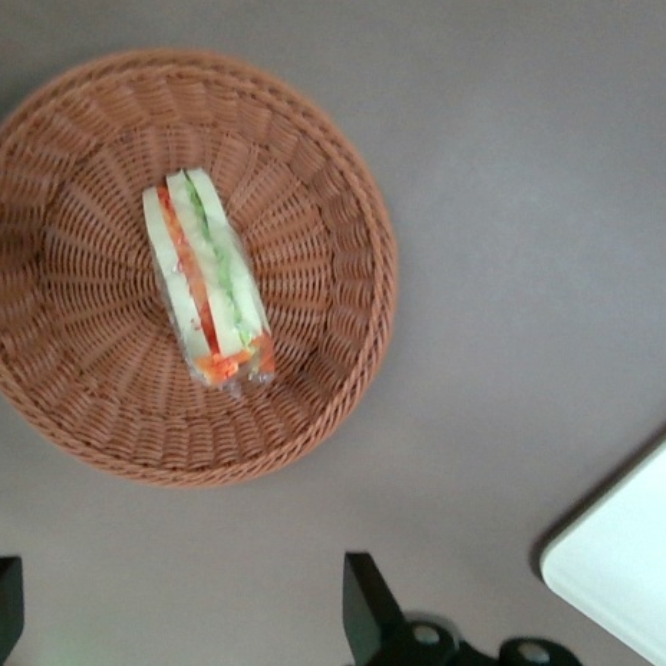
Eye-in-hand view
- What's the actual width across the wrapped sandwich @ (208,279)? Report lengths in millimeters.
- 53 mm
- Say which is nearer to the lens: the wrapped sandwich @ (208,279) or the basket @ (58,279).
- the wrapped sandwich
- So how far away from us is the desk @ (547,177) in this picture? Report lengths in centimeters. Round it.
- 39 cm
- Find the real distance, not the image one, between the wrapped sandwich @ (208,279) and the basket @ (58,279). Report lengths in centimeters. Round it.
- 15 cm
